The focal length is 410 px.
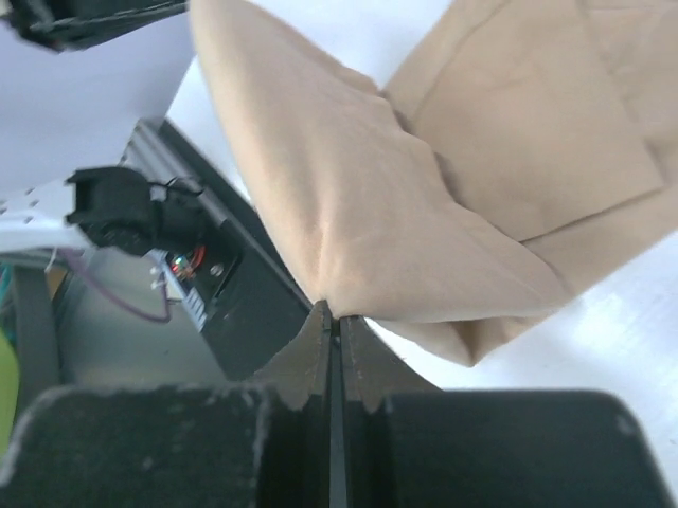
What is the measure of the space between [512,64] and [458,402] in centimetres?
35.9

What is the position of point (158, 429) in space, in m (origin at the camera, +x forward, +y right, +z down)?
(0.030, -0.013, 0.012)

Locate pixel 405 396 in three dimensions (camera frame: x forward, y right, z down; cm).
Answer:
(3.1, 0.5, 1.0)

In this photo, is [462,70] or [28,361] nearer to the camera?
[462,70]

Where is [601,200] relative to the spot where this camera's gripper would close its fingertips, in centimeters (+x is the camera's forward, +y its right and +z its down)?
(11.6, 17.5, -5.8)

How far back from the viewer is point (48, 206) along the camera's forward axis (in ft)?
1.31

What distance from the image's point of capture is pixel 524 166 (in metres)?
0.30

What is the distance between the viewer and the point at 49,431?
0.03 meters

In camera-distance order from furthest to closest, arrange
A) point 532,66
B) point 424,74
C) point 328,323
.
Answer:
point 424,74 → point 532,66 → point 328,323

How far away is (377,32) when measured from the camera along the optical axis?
16.46 inches

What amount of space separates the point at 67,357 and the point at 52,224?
16.62 inches

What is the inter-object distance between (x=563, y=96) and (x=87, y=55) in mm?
679

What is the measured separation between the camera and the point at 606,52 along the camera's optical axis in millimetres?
278

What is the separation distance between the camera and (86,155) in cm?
70.9

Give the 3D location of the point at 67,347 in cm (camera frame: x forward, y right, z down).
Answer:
(71.7, -48.6, 15.4)

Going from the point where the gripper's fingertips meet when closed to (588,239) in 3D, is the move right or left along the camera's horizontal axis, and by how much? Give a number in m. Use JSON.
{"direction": "right", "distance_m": 0.167}

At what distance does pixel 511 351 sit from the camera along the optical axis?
0.957 feet

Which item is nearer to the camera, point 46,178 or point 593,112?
point 593,112

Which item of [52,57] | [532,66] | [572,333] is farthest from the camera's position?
[52,57]

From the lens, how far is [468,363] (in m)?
0.30

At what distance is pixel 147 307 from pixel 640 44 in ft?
2.03

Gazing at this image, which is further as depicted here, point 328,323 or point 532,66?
point 532,66

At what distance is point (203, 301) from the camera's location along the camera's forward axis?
1.668 feet

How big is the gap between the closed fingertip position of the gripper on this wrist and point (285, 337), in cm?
28.2

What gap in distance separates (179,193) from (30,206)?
18.1 centimetres

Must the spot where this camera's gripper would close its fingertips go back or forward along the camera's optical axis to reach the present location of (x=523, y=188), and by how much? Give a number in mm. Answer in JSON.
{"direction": "forward", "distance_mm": 149}

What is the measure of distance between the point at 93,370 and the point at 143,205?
36.8 cm
